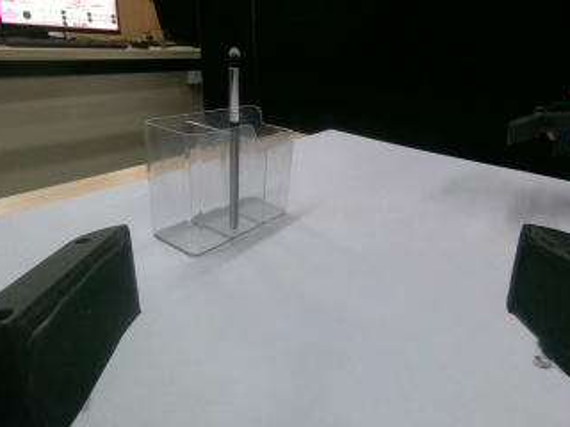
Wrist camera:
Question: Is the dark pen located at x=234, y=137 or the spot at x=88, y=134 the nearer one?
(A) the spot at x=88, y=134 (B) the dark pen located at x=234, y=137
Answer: B

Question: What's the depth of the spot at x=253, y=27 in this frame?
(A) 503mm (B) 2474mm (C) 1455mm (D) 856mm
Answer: C

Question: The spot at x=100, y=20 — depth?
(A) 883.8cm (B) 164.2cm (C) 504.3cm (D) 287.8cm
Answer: B

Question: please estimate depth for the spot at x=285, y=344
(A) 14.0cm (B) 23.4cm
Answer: B

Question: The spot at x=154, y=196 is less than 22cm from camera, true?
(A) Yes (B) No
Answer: B

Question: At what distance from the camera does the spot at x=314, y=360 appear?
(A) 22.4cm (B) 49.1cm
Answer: A

